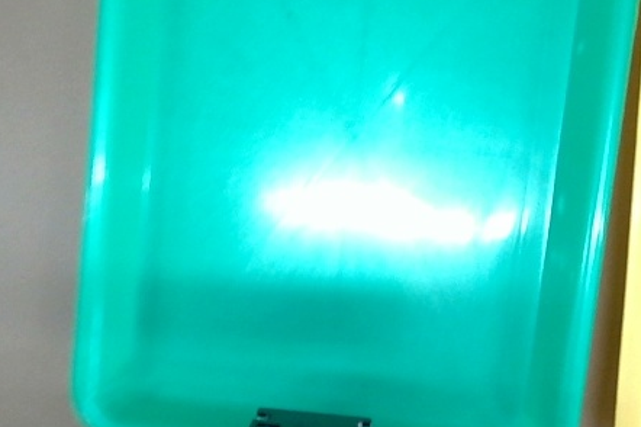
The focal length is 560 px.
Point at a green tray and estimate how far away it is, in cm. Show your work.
Location: (356, 140)
Edges: (89, 179), (607, 217)
Apparent size = √((607 - 89)² + (217 - 179)²) = 519 px
Physical size ≈ 24.9 cm
Depth = focal length · physical size / apparent size = 560 · 24.9 / 519 = 26.9 cm
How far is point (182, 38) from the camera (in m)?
0.287
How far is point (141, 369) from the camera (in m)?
0.299
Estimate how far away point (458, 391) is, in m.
0.297
